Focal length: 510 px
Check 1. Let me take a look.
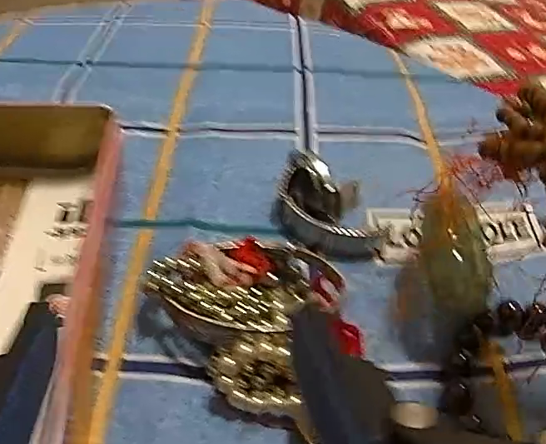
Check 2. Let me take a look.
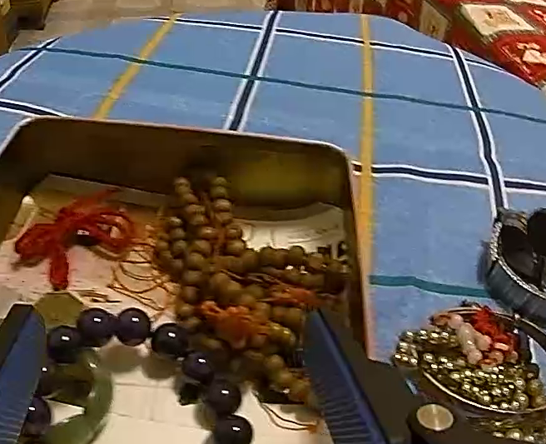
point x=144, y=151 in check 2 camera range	222 mm.
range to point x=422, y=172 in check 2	278 mm.
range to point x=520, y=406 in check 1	180 mm.
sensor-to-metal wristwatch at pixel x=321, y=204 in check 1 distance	235 mm.
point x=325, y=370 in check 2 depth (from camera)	105 mm.
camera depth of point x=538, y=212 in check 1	255 mm.
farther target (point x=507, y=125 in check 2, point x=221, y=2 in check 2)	Point x=221, y=2 in check 2.
